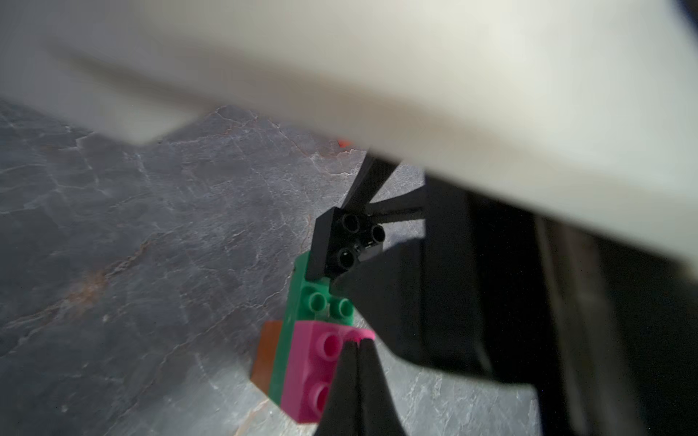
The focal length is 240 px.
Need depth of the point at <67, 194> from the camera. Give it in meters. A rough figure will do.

About 0.13 m.

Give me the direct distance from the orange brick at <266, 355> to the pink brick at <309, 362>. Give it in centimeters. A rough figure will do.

About 6 cm.

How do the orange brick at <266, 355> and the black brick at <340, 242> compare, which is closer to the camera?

The black brick.

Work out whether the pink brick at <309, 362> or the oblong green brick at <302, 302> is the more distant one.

The oblong green brick.

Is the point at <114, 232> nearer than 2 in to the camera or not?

No.

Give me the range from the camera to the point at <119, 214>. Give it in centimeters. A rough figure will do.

About 13 cm.

